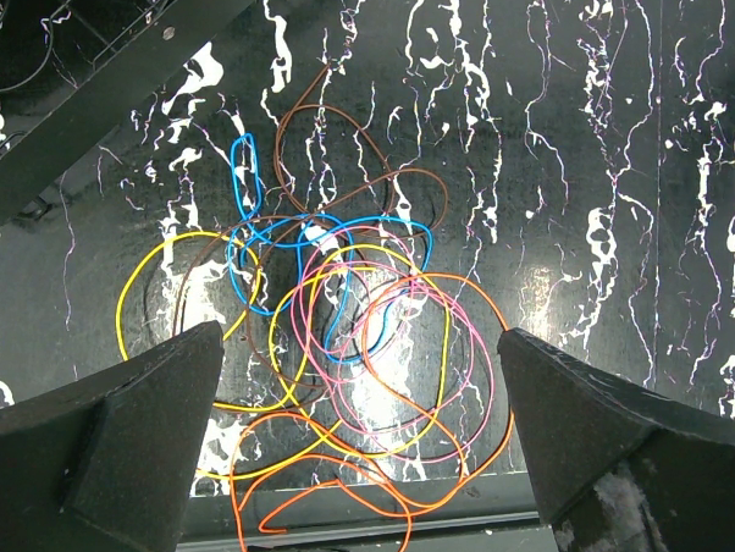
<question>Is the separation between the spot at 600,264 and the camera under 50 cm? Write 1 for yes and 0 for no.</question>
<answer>1</answer>
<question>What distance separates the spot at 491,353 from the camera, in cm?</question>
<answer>approximately 35 cm</answer>
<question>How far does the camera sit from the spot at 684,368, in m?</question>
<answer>approximately 0.38 m</answer>
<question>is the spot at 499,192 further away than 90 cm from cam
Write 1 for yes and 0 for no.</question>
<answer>0</answer>
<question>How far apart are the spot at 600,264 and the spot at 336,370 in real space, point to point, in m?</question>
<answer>approximately 0.22 m</answer>
